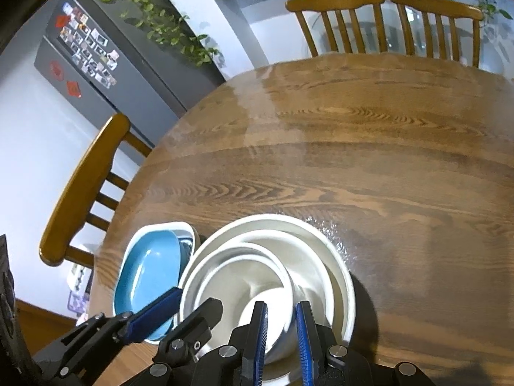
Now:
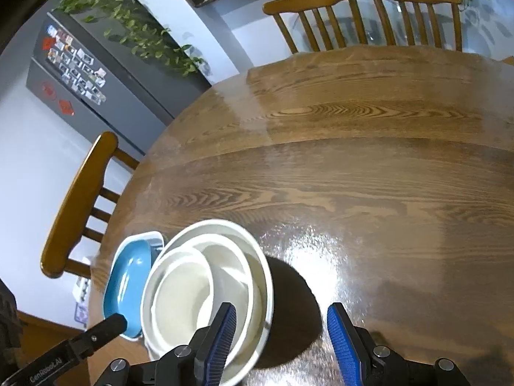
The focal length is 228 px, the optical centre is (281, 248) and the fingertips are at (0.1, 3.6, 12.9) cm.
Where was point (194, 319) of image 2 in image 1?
[236, 318]
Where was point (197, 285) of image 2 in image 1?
[243, 287]
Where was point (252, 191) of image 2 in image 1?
[295, 188]
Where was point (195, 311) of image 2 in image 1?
[237, 310]
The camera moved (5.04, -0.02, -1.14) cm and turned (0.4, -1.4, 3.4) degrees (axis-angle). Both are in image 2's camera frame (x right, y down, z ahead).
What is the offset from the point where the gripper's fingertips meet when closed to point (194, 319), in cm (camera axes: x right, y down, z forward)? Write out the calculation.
Match in image 1: (236, 318)
Lens distortion: too large to triangulate
Estimated depth ≈ 19.8 cm
Right of the camera ≈ -8.2 cm
Down from the camera ≈ 6.7 cm
From the fingertips = (right, down, depth) - fingertips = (-8.2, 6.7, 19.8) - (0.1, 3.6, 12.9) = (-8.3, 3.1, 6.9) cm
Is that point where the fingertips would close? no
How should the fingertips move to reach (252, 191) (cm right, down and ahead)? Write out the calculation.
Match in image 1: (295, 188)
Lens distortion: small
With the camera's turn undone = (295, 188) rotated by (-0.4, 1.4, -3.4) degrees = (297, 189)
Disparity in x = 297 - 252 = 45 px
Pixels from centre = 297 - 281 = 16 px
Depth = (focal length · move right - pixels from centre · move ahead) / disparity = (228 · 5.04 - 16 · (-1.14)) / 45 = (1149.12 - (-18.24)) / 45 = 1167.36 / 45 = 25.9 cm
Right of the camera = (x - centre x) · depth / focal length = (252 - 281) · 25.9 / 228 = -3.3 cm
Down from the camera = (y - centre y) · depth / focal length = (191 - 248) · 25.9 / 228 = -6.5 cm
From the fingertips = (right, down, depth) - fingertips = (-3.3, -6.5, 25.9) - (0.1, 3.6, 12.9) = (-3.4, -10.1, 13.0) cm
Is that point where the fingertips would close? no
